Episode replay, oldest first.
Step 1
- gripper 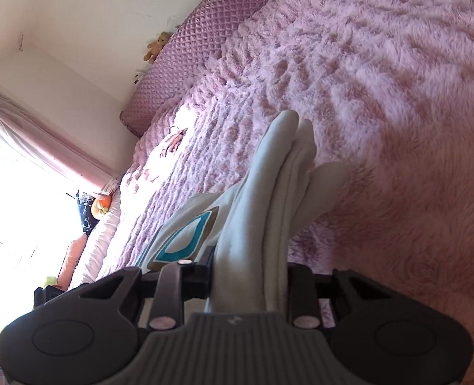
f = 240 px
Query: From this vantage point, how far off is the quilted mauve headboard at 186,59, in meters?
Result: 1.66
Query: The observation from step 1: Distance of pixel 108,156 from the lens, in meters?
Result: 1.87
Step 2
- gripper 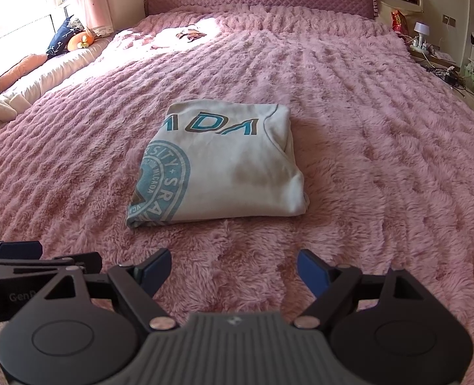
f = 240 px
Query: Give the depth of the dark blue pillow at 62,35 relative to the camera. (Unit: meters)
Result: 1.20
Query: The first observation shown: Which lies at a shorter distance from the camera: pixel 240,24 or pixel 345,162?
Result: pixel 345,162
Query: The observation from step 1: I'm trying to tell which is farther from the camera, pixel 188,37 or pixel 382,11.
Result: pixel 188,37
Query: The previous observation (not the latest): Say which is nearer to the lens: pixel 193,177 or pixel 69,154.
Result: pixel 193,177
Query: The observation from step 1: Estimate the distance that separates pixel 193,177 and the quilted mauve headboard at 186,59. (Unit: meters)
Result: 1.37
